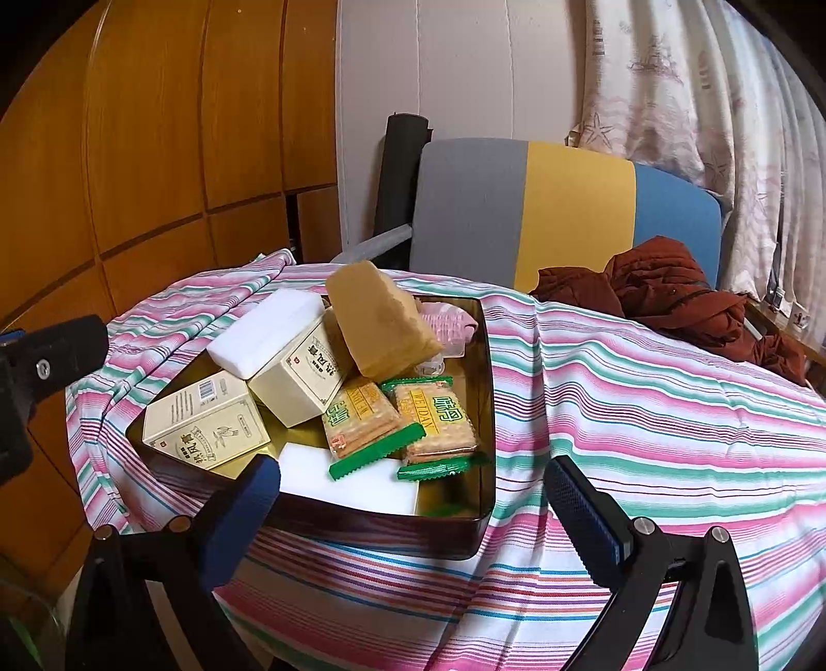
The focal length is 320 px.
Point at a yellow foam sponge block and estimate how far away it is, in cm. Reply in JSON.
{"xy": [385, 334], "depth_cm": 21.5}
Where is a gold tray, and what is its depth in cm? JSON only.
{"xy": [454, 509], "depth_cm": 19.6}
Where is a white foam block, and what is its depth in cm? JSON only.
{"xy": [245, 348], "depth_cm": 22.2}
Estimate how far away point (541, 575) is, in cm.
14.6
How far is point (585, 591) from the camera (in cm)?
13.2
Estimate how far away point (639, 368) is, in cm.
33.2
